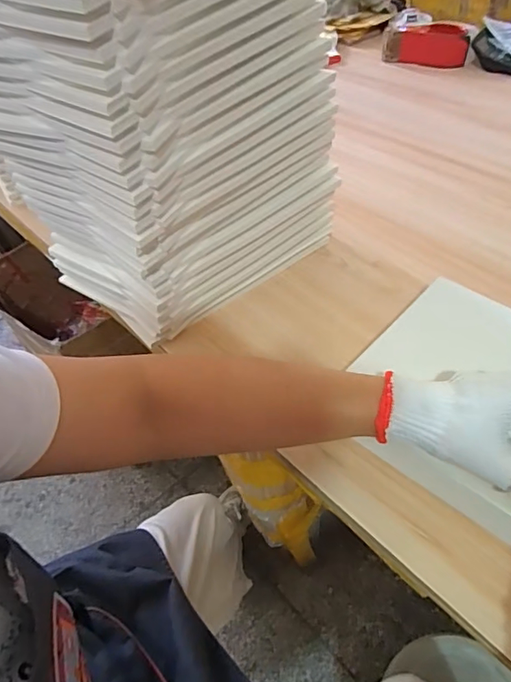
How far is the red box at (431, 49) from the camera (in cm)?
98.0
